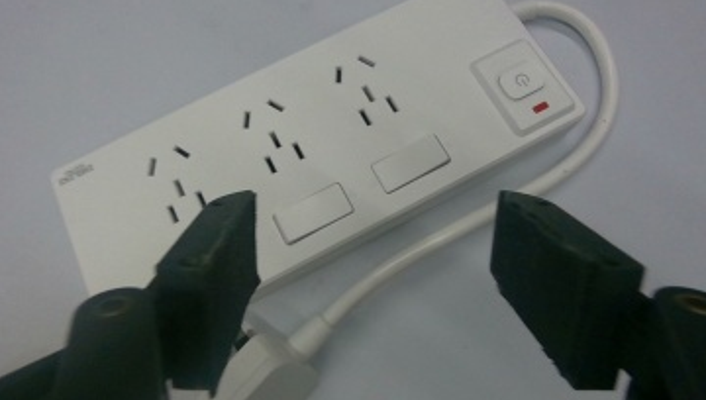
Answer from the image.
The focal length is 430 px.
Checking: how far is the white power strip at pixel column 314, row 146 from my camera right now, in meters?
Approximately 0.176 m.
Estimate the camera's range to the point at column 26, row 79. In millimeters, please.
Approximately 219 mm.
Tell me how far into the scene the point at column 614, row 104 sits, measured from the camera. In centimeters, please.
Approximately 19.6 cm.
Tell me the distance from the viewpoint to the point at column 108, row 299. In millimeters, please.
Approximately 66 mm.
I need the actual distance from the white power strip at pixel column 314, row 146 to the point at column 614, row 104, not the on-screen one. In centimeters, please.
Approximately 13.7 cm.
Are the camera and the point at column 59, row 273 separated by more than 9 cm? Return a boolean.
True
